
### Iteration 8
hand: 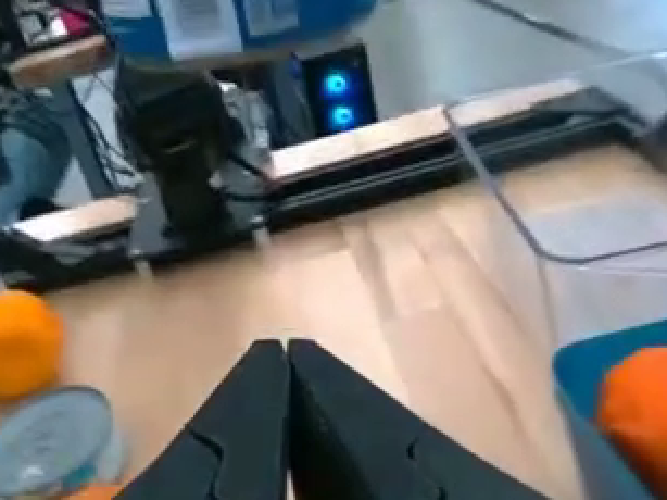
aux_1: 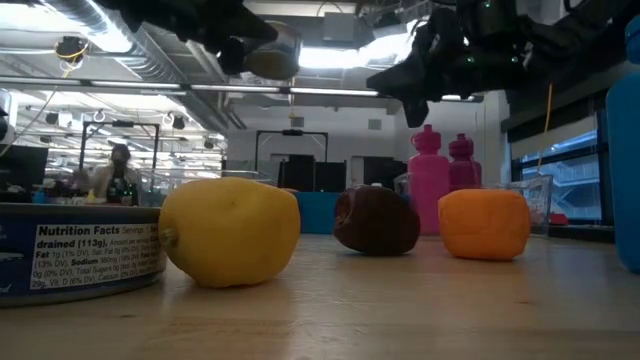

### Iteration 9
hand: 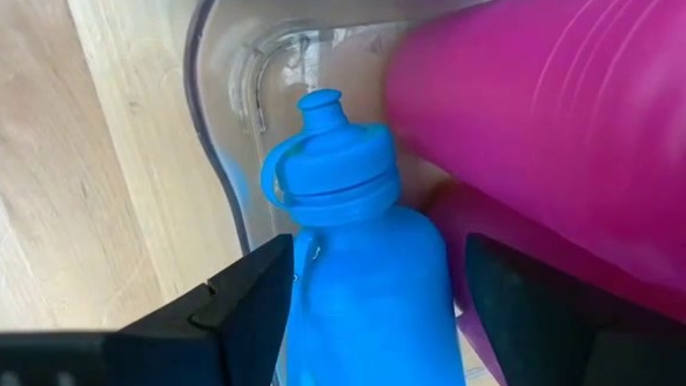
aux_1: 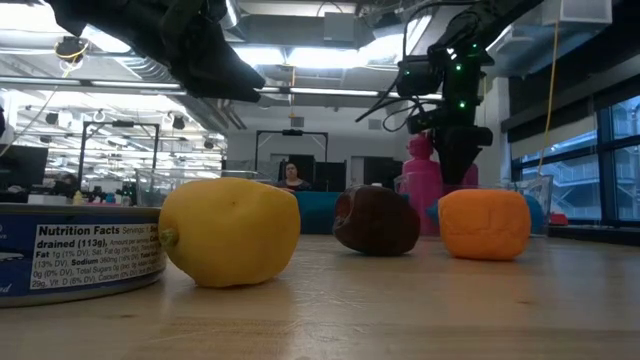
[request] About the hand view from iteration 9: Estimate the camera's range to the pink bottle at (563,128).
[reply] 0.08 metres.

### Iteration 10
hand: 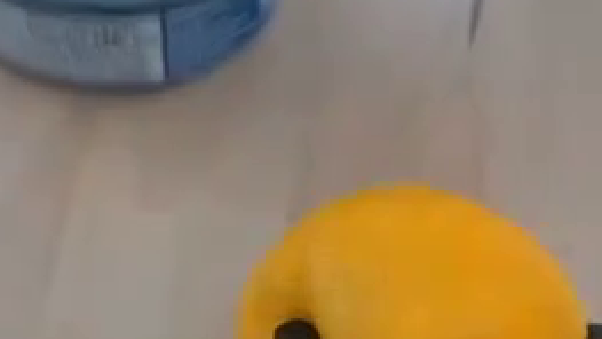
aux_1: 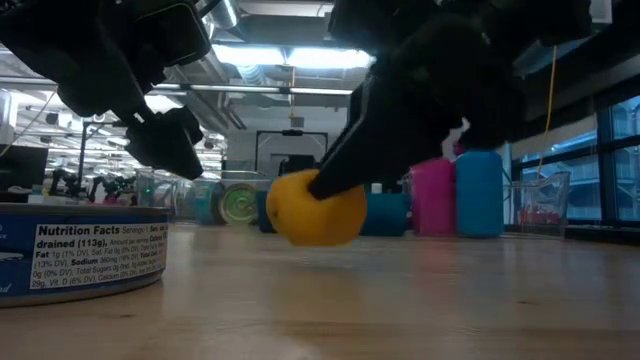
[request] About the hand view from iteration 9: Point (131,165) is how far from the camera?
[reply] 0.16 metres.
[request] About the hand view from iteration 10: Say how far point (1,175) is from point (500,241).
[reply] 0.11 metres.
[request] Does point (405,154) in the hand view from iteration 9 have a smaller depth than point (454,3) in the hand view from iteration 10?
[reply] Yes.
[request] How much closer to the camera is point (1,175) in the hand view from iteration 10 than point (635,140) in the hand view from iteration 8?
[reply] 0.44 metres.
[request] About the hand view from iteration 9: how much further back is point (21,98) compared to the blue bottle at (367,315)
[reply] 0.03 metres.
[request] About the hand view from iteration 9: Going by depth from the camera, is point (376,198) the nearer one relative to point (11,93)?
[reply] Yes.
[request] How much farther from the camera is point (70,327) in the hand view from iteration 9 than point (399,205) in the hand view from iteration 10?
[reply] 0.06 metres.
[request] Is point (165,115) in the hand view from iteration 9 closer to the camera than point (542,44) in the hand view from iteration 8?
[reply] Yes.
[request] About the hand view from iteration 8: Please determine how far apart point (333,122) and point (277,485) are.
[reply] 2.49 metres.
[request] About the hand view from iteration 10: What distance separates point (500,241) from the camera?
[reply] 0.10 metres.
